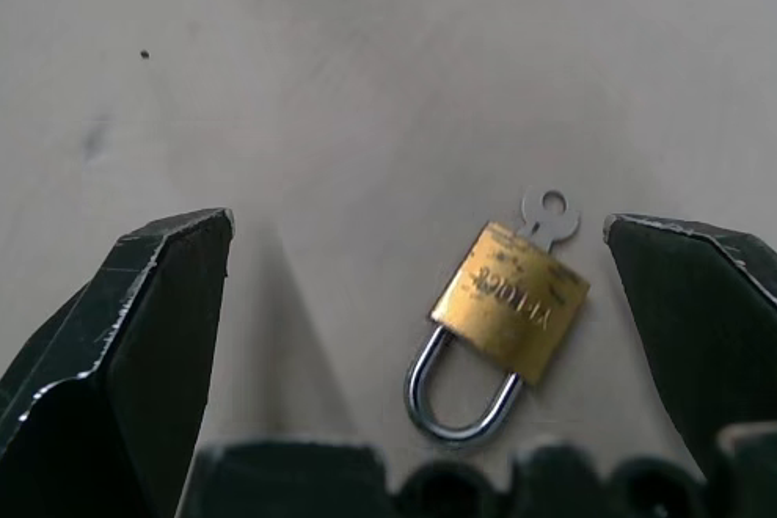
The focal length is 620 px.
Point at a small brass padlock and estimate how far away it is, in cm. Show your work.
Location: (510, 299)
Edges: (432, 435), (567, 205)
Size in pixels = √((567 - 432)² + (435 - 205)²) = 267 px
Physical size ≈ 5.1 cm
Depth = focal length × physical size / size in pixels = 620 × 5.1 / 267 = 11.8 cm
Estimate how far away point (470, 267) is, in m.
0.117
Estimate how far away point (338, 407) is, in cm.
10.9
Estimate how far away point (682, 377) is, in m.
0.082
